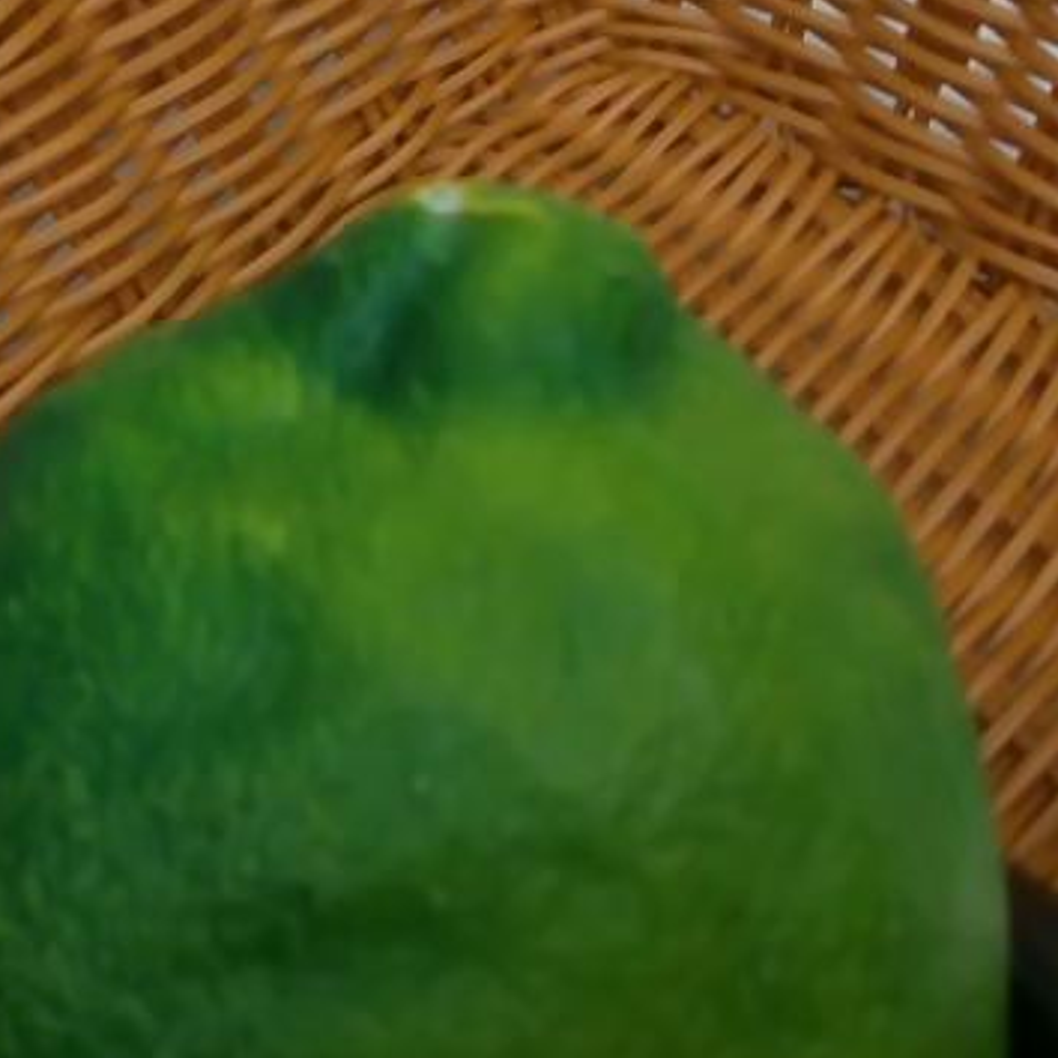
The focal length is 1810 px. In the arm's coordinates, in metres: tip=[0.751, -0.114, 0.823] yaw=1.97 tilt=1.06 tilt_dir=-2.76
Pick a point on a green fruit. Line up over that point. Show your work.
Green fruit: at (419, 736)
Going straight down, the gripper lands at: (408, 913)
Error right in the image ≈ -0.003 m
Error up in the image ≈ -0.017 m (measured in the arm's xy plane; from this camera angle, the point appears above the landing spot)
Image right, in the arm's axes = (cos(yaw), sin(yaw)) = (cos(1.97), sin(1.97)) = (-0.389, 0.921)
Image up, in the arm's axes = (-sin(yaw), cos(yaw)) = (-0.921, -0.389)
Move = error right × image right + error up × image up = -0.003 × (-0.389, 0.921) + (-0.017) × (-0.921, -0.389) = (0.017, 0.004) m
New position = tip + move = (0.751, -0.114) + (0.017, 0.004) = (0.768, -0.110) m
Distance to move = √(0.017² + 0.004²) = 0.017 m
Lined up to begin with (within 0.02 m)? 0.017 < 0.02, so yes
